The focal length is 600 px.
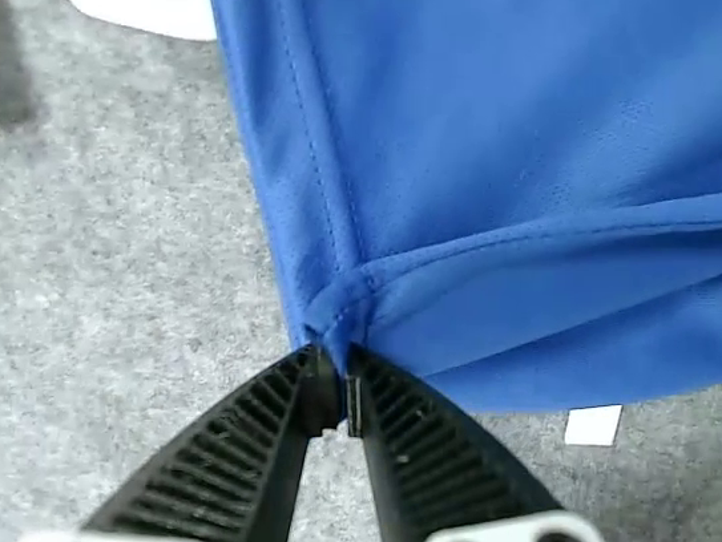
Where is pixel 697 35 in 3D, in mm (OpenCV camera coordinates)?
(78, -54, 139)

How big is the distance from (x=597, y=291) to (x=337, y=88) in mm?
82

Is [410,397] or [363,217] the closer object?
[410,397]

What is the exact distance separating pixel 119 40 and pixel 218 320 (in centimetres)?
8.3

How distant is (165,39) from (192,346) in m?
0.09

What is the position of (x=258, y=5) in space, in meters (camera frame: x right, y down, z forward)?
(-0.025, -0.065, 0.147)

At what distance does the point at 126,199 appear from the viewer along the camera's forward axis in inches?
6.95

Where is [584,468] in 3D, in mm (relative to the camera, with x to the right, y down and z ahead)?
(65, 57, 178)

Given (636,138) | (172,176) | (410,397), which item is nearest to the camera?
(410,397)

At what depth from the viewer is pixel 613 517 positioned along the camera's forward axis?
7.08 inches

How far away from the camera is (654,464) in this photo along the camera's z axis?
0.574ft

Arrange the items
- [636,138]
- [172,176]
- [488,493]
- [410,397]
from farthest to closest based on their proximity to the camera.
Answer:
[172,176] > [636,138] > [410,397] > [488,493]

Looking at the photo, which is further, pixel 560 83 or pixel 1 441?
pixel 1 441

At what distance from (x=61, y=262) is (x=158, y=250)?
0.103ft

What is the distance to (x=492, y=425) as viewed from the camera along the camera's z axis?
0.584ft

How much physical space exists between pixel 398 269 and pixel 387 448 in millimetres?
58

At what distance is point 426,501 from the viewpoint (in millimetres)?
86

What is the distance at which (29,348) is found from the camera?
193 millimetres

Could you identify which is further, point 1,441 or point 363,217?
point 1,441

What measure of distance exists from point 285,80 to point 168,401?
106 mm

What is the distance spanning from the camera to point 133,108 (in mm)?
169

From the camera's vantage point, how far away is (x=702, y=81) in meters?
0.14

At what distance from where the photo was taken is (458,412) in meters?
0.10
